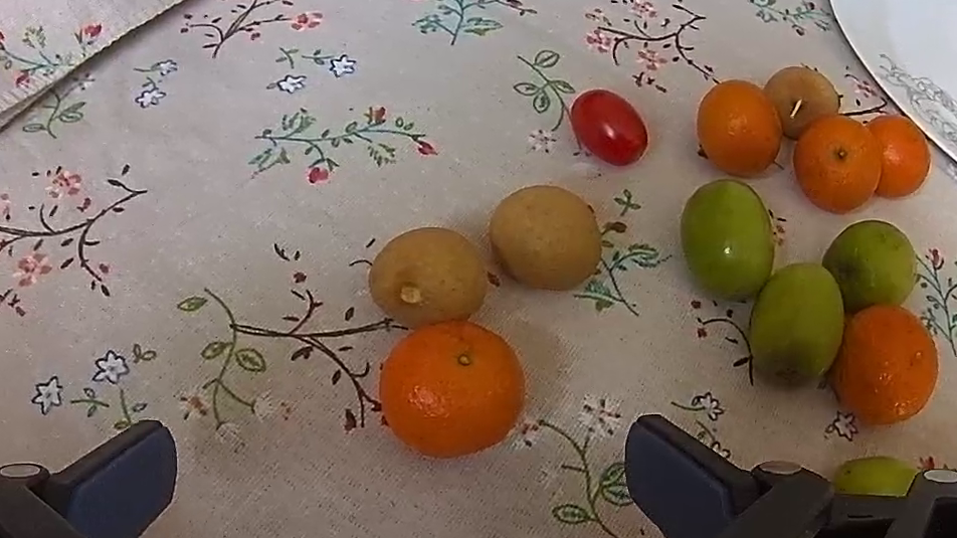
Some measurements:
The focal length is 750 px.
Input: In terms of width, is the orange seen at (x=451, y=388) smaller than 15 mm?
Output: no
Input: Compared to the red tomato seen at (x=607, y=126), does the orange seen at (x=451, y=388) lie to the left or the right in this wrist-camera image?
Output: left
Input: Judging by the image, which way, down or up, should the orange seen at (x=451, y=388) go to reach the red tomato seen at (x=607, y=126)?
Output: up
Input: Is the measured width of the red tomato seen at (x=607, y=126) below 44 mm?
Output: yes
